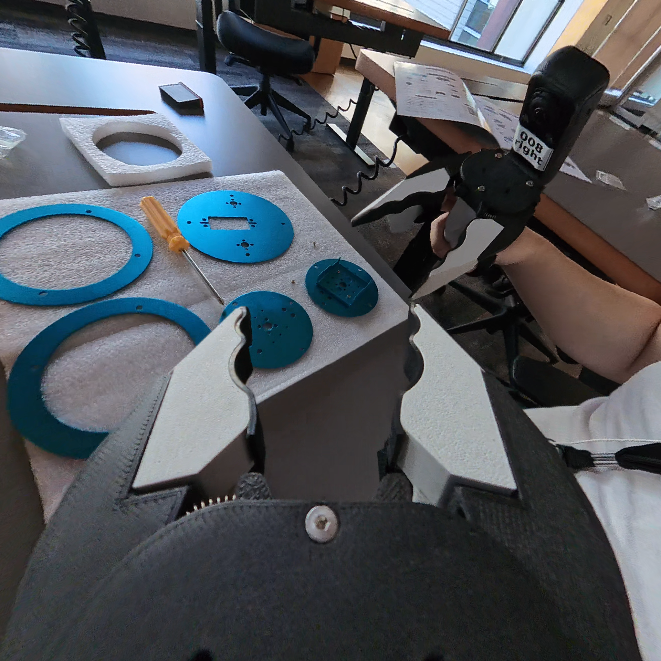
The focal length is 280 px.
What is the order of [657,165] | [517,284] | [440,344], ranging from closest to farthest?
[440,344], [517,284], [657,165]

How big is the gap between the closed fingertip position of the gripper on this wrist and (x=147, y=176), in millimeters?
293

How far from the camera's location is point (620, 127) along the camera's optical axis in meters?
1.07

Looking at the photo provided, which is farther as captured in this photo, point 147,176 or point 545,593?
point 147,176

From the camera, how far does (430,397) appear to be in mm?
80

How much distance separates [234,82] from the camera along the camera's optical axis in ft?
7.02

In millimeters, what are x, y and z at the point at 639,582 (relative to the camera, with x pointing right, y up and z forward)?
(191, -156, 171)

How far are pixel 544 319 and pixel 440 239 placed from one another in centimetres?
18.5

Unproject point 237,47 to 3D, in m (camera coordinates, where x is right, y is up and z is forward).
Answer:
(-0.483, 1.471, 1.442)

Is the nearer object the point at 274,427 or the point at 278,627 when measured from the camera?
the point at 278,627

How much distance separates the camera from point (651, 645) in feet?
0.49

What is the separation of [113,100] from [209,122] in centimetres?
12.0

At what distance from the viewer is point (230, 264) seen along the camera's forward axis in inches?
10.72

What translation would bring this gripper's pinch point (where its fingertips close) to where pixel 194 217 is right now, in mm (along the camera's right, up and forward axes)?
(-143, 106, 140)

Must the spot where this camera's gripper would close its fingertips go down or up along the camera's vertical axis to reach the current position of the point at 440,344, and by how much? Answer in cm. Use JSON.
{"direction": "down", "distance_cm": 1.9}

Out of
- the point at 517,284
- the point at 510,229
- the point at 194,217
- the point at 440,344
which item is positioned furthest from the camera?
the point at 517,284

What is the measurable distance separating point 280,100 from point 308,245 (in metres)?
2.12

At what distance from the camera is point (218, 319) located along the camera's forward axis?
237 mm

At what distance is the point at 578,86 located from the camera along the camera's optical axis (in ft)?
0.59

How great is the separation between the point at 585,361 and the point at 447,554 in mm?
454

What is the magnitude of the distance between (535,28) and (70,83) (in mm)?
7507

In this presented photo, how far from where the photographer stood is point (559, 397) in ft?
1.43

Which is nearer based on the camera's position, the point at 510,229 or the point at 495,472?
the point at 495,472

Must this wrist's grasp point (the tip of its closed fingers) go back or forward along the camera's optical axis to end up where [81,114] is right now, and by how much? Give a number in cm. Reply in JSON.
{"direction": "forward", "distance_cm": 20.4}

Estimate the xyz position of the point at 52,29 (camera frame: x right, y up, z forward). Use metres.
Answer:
(-1.840, 1.998, 1.838)

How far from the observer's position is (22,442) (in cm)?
16.1

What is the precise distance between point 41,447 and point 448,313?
145.5cm
